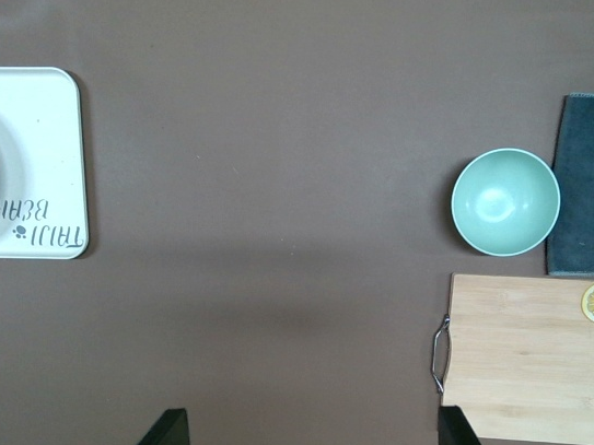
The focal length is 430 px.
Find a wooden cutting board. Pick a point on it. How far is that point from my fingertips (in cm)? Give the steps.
Where the fingertips would meet: pixel (314, 413), depth ≈ 16.4 cm
Wooden cutting board: pixel (533, 373), depth ≈ 58.9 cm
Forward = object depth - fingertip depth = 58.9 - 16.4 = 42.5 cm
Right of the fingertips ≈ 27.7 cm
Down from the fingertips ≈ 9.9 cm
Straight-line distance = √(forward² + right² + down²) = √(42.5² + 27.7² + 9.9²) = 51.7 cm
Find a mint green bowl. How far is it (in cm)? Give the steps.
Position in the image: (507, 198)
Edge pixels: (454, 222), (556, 182)
Span in pixels = √((556 - 454)² + (222 - 182)²) = 110 px
Actual span ≈ 13.2 cm
Depth = focal length × actual span / span in pixels = 430 × 13.2 / 110 = 51.6 cm
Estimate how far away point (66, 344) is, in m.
0.633
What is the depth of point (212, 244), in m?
0.601
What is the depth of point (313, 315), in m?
0.607
